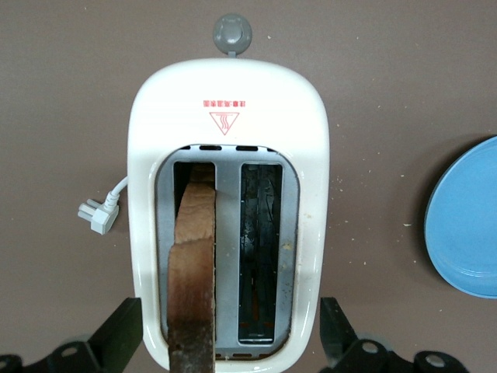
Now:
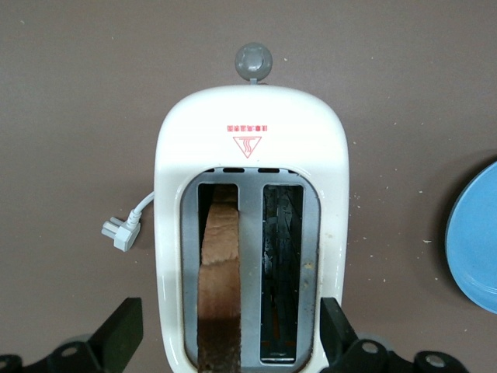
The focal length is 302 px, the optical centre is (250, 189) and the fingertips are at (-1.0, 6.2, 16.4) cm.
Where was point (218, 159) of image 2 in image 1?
[194, 136]
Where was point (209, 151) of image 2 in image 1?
[184, 127]
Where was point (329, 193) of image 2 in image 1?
[309, 172]
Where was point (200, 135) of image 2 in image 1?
[175, 110]
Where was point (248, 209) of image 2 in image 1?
[225, 188]
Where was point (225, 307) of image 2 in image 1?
[197, 286]
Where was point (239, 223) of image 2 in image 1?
[216, 203]
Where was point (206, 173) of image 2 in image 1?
[181, 151]
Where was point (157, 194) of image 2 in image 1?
[130, 172]
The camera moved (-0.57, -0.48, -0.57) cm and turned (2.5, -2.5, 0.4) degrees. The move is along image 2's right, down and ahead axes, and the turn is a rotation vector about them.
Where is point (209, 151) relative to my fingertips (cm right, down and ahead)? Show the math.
Match in image 1: (184, 127)
Lens distortion: small
Corrected for the turn = (184, 127) rotated by (-2.5, 2.5, -0.4) degrees = (198, 141)
Parallax in x = 198 − 209 = -11 px
Pixels from centre = 198 − 250 = -52 px
Depth = (focal length × move right − pixels from centre × move ahead) ÷ parallax = (302 × (-0.57) − (-52) × (-0.57)) ÷ (-11) = (-172.14 − 29.64) ÷ (-11) = -201.78 ÷ (-11) = 18.3 cm
Right of the camera = (x − centre x) × depth ÷ focal length = (209 − 250) × 18.3 ÷ 302 = -2.5 cm
Down from the camera = (y − centre y) × depth ÷ focal length = (151 − 189) × 18.3 ÷ 302 = -2.3 cm
Offset = (right, down, depth) − fingertips = (-2.5, -2.3, 18.3) − (-1.0, 6.2, 16.4) = (-1.5, -8.5, 1.9) cm
Is that point where the fingertips would close? no
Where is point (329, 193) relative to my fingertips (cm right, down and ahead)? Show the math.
Match in image 1: (309, 172)
Lens distortion: small
Corrected for the turn = (309, 172) rotated by (-2.5, 2.5, -0.4) degrees = (323, 185)
Parallax in y = 185 − 193 = -8 px, too small to triangulate
Depth ≈ 18.6 cm
Right of the camera = (x − centre x) × depth ÷ focal length = (329 − 250) × 18.6 ÷ 302 = 4.9 cm
Down from the camera = (y − centre y) × depth ÷ focal length = (193 − 189) × 18.6 ÷ 302 = 0.2 cm
Offset = (right, down, depth) − fingertips = (4.9, 0.2, 18.6) − (-1.0, 6.2, 16.4) = (5.9, -6.0, 2.2) cm
Is that point where the fingertips would close? no
